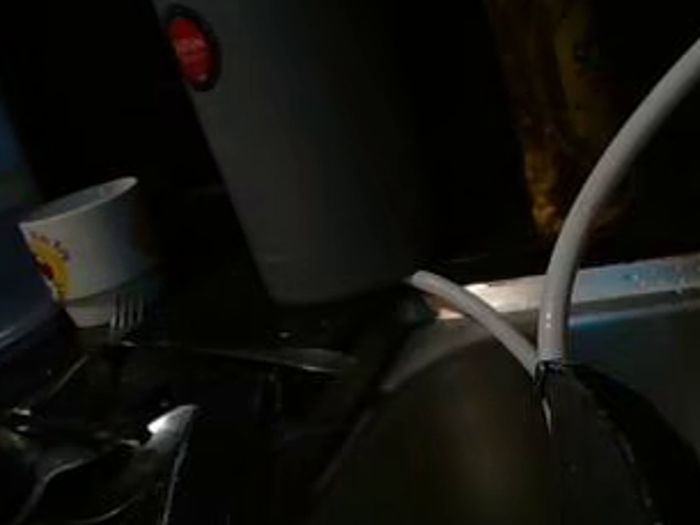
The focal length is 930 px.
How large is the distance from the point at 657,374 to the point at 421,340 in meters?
0.119

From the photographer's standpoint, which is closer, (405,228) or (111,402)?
(111,402)

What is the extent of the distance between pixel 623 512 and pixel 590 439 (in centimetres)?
1.1

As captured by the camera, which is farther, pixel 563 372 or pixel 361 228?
pixel 361 228

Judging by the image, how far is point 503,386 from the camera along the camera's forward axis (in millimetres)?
470

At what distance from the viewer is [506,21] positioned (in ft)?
1.511

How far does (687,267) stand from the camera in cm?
45.4

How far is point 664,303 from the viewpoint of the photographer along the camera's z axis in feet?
1.488

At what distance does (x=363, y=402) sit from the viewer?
1.437ft

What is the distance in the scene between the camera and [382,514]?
41.7cm

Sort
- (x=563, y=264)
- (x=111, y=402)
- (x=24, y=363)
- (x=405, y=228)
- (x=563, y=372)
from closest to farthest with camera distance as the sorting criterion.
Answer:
(x=563, y=372) → (x=563, y=264) → (x=111, y=402) → (x=405, y=228) → (x=24, y=363)

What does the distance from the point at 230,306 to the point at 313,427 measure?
0.569 feet

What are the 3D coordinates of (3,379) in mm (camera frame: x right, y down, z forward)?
(-212, 71, 562)

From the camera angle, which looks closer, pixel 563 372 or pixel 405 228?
pixel 563 372

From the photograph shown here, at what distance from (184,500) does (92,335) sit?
0.528 meters

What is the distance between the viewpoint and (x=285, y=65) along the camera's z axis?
1.517ft

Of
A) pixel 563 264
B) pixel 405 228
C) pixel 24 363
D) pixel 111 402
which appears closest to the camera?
pixel 563 264

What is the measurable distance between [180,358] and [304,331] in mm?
68

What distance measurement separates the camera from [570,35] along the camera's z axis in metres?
0.460

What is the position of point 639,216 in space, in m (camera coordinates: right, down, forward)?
(0.155, -0.025, 0.497)

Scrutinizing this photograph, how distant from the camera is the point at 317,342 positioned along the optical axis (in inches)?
19.00

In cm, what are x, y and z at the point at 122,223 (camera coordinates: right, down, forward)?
(-14.5, -2.6, 58.6)

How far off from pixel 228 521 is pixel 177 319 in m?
0.499
